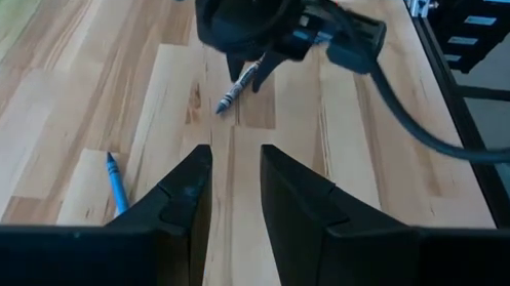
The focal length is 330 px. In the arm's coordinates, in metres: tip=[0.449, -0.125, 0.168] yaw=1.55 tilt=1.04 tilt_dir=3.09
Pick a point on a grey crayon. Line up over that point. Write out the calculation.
Grey crayon: at (228, 101)
Spot straight below the gripper: (213, 280)
Offset right in the picture ≈ 0.017 m
Offset up in the picture ≈ 0.159 m
Picture right, in the arm's axes = (cos(yaw), sin(yaw)) = (cos(1.55), sin(1.55)) = (0.021, 1.000)
Picture up, in the arm's axes = (-sin(yaw), cos(yaw)) = (-1.000, 0.021)
Move = offset right · picture right + offset up · picture up = 0.017 · (0.021, 1.000) + 0.159 · (-1.000, 0.021) = (-0.159, 0.020) m
Goal = tip + move = (0.449, -0.125) + (-0.159, 0.020) = (0.290, -0.105) m
Length of the move = √((-0.159)² + 0.020²) = 0.160 m
Lined up before moving (within 0.02 m)? 0.160 ≥ 0.02, so no
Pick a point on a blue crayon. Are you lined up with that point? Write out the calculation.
Blue crayon: at (111, 164)
Spot straight below the gripper: (213, 280)
Offset right in the picture ≈ -0.088 m
Offset up in the picture ≈ 0.088 m
Picture right, in the arm's axes = (cos(yaw), sin(yaw)) = (cos(1.55), sin(1.55)) = (0.021, 1.000)
Picture up, in the arm's axes = (-sin(yaw), cos(yaw)) = (-1.000, 0.021)
Move = offset right · picture right + offset up · picture up = -0.088 · (0.021, 1.000) + 0.088 · (-1.000, 0.021) = (-0.090, -0.086) m
Goal = tip + move = (0.449, -0.125) + (-0.090, -0.086) = (0.359, -0.211) m
Length of the move = √((-0.090)² + (-0.086)²) = 0.124 m
Lined up (within 0.02 m)? 0.124 ≥ 0.02, so no
